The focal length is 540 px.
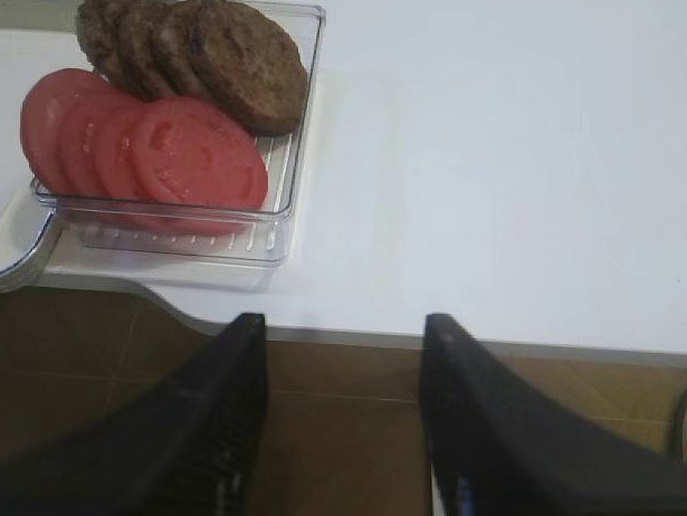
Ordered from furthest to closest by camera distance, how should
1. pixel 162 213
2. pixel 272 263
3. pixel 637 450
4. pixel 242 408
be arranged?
pixel 272 263 > pixel 162 213 > pixel 242 408 > pixel 637 450

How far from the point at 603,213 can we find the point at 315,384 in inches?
31.78

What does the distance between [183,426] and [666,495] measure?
0.06 m

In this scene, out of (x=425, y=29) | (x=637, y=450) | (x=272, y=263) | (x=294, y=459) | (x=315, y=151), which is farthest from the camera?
(x=294, y=459)

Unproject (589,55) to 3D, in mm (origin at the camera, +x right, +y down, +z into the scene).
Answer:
(196, -162, 433)

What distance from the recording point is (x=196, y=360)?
9.3 cm

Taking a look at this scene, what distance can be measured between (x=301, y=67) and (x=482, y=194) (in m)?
0.15

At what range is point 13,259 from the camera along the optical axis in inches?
12.04

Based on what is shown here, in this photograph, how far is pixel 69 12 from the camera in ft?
1.37

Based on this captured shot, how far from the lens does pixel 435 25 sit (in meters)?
0.45

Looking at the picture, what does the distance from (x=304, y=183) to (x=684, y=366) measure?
0.789 feet

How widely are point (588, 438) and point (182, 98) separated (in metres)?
0.31

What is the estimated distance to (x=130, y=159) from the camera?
0.969 ft

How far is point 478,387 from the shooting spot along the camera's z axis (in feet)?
0.28

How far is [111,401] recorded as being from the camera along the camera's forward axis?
1.05 metres

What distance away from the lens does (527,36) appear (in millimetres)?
445

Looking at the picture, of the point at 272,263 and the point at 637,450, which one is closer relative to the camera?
the point at 637,450

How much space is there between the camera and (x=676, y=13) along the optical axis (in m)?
0.47

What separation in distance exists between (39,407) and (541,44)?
1047mm

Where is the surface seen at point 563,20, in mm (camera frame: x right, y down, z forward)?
(187, -201, 459)

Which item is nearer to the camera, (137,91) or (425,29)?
(137,91)

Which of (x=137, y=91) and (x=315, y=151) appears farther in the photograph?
(x=315, y=151)

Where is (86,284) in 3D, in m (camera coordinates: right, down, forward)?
(-0.145, 0.015, 0.311)
